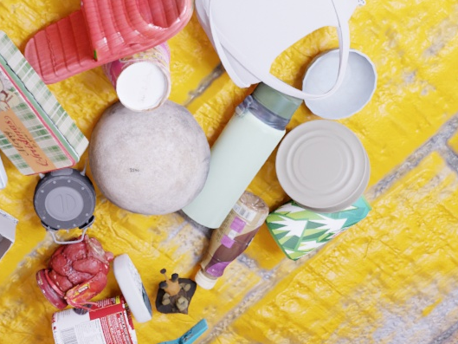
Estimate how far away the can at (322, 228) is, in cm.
120.0
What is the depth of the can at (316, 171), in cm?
112.8
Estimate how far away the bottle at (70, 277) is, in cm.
119.8
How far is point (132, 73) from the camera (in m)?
1.000
